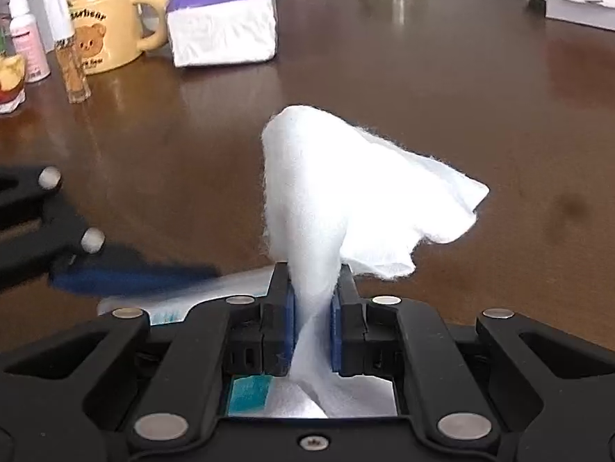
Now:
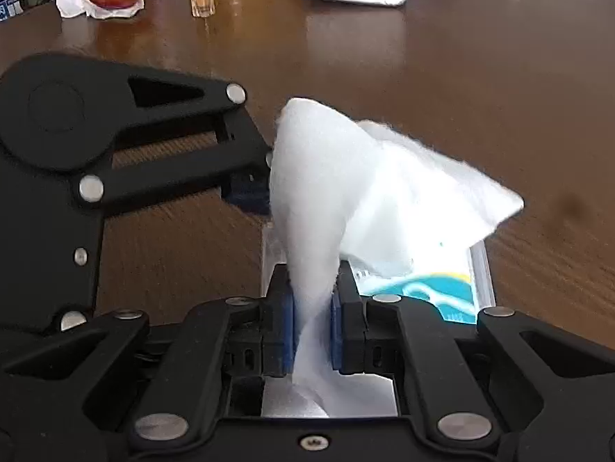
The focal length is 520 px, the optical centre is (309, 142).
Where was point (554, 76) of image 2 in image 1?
[430, 102]
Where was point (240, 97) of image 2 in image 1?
[52, 182]
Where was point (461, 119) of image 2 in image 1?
hidden
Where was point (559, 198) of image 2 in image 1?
hidden
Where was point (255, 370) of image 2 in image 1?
on the gripper
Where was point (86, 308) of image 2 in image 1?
out of view
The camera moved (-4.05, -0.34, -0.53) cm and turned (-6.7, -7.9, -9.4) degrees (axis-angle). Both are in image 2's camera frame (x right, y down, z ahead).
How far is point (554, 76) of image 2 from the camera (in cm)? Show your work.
Same point in image 1: (430, 102)
Lens distortion: too large to triangulate
Depth ≈ 37.3 cm
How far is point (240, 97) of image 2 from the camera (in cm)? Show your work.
Same point in image 1: (52, 182)
Lens distortion: too large to triangulate
Depth ≈ 18.6 cm
